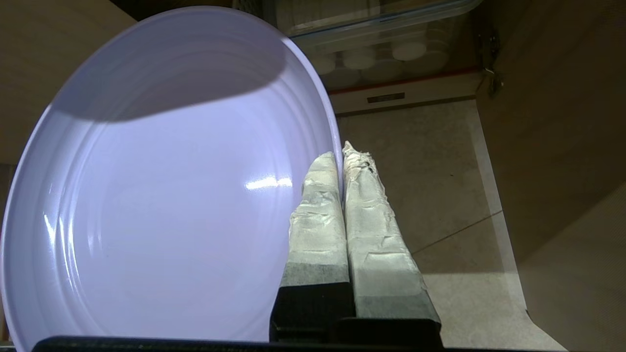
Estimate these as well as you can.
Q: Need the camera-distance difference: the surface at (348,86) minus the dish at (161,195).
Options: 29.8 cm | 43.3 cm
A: 43.3 cm
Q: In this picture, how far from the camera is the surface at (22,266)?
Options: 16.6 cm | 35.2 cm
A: 16.6 cm
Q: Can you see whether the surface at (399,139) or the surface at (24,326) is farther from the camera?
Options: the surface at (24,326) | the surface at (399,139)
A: the surface at (399,139)
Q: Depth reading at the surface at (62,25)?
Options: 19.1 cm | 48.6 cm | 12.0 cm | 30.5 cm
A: 30.5 cm
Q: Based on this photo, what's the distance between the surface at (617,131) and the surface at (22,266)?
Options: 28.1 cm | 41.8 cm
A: 41.8 cm
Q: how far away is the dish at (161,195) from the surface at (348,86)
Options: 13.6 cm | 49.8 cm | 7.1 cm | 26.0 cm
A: 49.8 cm
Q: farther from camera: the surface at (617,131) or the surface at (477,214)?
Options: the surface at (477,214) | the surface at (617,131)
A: the surface at (477,214)
